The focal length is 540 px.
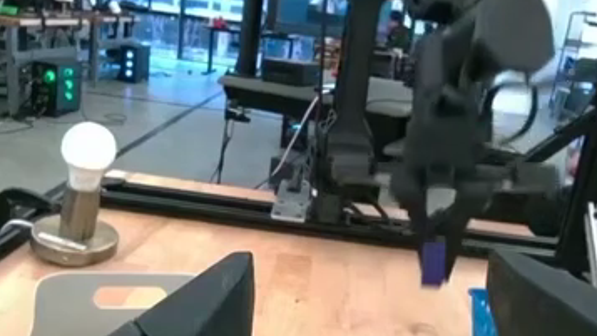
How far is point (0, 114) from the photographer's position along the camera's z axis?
4.80m

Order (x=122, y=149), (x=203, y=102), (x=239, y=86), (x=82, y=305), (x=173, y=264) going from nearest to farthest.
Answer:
(x=82, y=305), (x=173, y=264), (x=239, y=86), (x=122, y=149), (x=203, y=102)

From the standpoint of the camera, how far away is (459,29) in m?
0.41

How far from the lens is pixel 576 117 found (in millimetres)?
728

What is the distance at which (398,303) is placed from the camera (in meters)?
0.62

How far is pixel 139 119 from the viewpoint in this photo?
4.98 metres

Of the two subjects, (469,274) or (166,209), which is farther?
(166,209)

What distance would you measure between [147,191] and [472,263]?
19.67 inches

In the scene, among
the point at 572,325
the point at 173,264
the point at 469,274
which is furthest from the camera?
the point at 469,274

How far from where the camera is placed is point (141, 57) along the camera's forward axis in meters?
5.86

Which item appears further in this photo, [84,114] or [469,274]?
[84,114]

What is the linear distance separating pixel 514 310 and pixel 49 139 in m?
4.62

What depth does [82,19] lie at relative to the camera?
16.856 ft

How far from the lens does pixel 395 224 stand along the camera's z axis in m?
0.82

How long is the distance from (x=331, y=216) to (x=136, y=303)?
333 millimetres

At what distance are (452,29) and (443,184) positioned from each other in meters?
0.12

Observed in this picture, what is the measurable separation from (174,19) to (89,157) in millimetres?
5540

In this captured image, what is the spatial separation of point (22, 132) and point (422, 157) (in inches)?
177.64

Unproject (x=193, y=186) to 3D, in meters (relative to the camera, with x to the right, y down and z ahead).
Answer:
(-0.179, 0.032, 0.930)

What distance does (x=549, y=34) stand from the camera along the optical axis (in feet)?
1.27

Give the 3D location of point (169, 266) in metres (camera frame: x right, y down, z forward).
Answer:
(-0.153, 0.118, 0.649)

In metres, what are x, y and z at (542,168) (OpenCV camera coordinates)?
(0.200, 0.000, 0.435)

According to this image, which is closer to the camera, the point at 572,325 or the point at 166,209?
the point at 572,325
